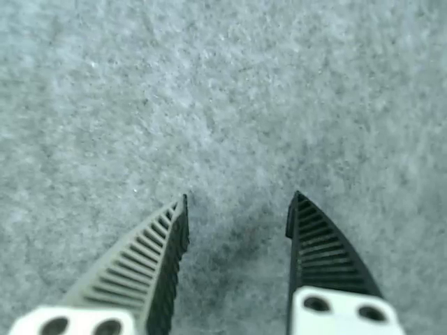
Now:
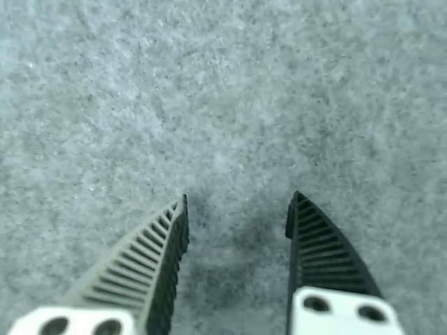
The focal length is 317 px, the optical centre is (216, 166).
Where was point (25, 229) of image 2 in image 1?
[66, 222]
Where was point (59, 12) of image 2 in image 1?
[127, 16]
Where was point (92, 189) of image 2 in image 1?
[136, 189]
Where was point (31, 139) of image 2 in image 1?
[83, 136]
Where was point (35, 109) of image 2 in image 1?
[91, 108]
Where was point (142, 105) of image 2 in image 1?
[194, 113]
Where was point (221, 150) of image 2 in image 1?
[262, 163]
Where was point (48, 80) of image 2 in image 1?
[108, 81]
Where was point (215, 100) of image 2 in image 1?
[263, 115]
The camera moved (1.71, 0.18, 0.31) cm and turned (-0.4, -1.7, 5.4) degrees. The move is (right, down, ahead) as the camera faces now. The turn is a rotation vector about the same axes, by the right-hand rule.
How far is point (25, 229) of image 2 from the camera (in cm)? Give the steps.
In image 1: (66, 222)
Lens distortion: small
Corrected for the turn = (66, 222) rotated by (0.4, 1.7, -5.4) degrees = (83, 232)
Disparity in x = 83 - 25 = 58 px
Pixels from centre = 83 - 216 = -133 px
Depth = (focal length · move right - pixels from centre · move ahead) / disparity = (317 · 1.71 - (-133) · 0.31) / 58 = (542.07 - (-41.23)) / 58 = 583.3 / 58 = 10.1 cm
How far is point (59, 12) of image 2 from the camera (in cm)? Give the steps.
In image 1: (127, 16)
Lens distortion: small
Corrected for the turn = (127, 16) rotated by (0.4, 1.7, -5.4) degrees = (123, 23)
Disparity in x = 123 - 59 = 64 px
Pixels from centre = 123 - 216 = -93 px
Depth = (focal length · move right - pixels from centre · move ahead) / disparity = (317 · 1.71 - (-93) · 0.31) / 64 = (542.07 - (-28.83)) / 64 = 570.9 / 64 = 8.9 cm
